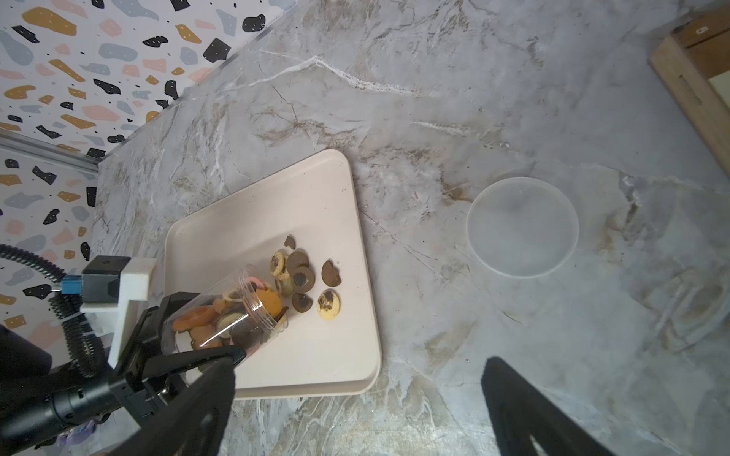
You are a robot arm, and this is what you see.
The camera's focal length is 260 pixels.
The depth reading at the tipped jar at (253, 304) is 273 mm.
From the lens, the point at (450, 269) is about 254 mm away.
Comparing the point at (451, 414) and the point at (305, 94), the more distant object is the point at (305, 94).
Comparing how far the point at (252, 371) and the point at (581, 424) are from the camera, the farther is the point at (252, 371).
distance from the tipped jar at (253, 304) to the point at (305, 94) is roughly 287 mm
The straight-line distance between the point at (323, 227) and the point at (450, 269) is 159 mm.
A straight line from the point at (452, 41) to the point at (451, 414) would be 364 mm long.
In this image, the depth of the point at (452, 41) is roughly 294 mm.
